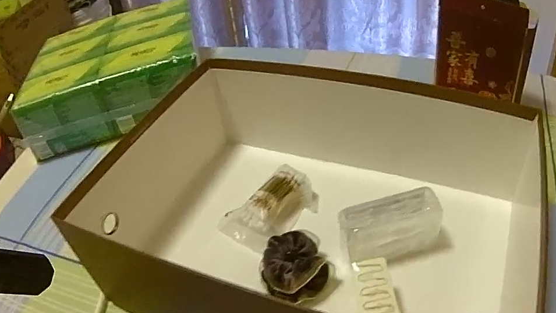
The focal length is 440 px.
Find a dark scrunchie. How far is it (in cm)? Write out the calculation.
Position in the image: (294, 268)
Endpoints: (260, 277), (325, 255)
Size in pixels = sqrt((325 - 260)**2 + (277 - 255)**2) = 69 px
True size ~ 5.6 cm
Depth = focal length * true size / size in pixels = 440 * 5.6 / 69 = 35.7 cm
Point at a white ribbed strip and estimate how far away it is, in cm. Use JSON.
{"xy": [379, 298], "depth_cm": 31.0}
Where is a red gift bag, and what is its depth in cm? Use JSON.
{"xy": [482, 45], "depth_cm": 43.0}
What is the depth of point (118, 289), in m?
0.327
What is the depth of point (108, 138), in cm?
53.5
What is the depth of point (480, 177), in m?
0.412
